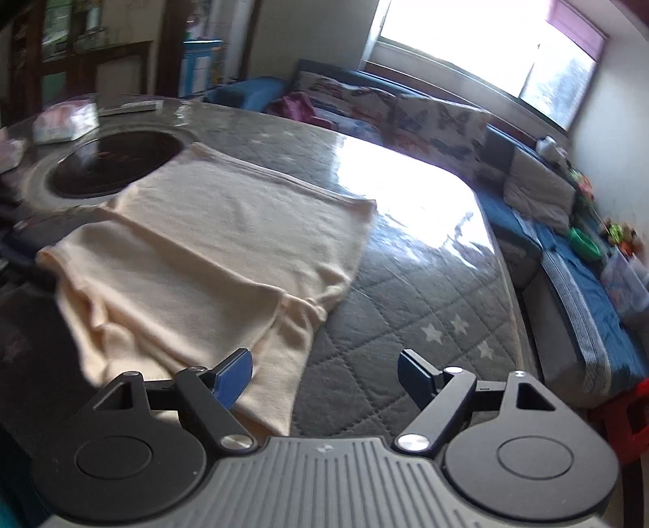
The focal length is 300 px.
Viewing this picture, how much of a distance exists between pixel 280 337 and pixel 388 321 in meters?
0.11

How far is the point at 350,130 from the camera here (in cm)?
152.3

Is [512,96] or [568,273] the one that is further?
[512,96]

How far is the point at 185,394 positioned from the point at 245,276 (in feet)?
0.61

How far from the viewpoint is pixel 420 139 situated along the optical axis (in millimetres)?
1633

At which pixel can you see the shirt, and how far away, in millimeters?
(211, 244), 276 millimeters

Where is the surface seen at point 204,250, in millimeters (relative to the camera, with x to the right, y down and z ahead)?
(-111, -30, 268)

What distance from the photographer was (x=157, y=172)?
33.8cm

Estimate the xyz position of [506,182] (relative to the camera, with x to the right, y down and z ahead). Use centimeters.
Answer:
(125.6, -68.3, 171.7)

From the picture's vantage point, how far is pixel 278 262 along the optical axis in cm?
27.9

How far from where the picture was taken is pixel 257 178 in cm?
37.9

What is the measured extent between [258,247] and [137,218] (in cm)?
14.0

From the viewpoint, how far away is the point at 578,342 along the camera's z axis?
0.93m

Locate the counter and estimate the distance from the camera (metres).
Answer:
[406,305], 0.290 metres

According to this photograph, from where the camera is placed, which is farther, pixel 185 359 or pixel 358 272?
pixel 358 272

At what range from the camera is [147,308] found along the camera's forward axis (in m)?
0.20

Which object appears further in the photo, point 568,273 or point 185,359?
point 568,273

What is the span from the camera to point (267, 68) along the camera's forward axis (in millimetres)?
1731

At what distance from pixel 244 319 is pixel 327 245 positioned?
0.434 feet
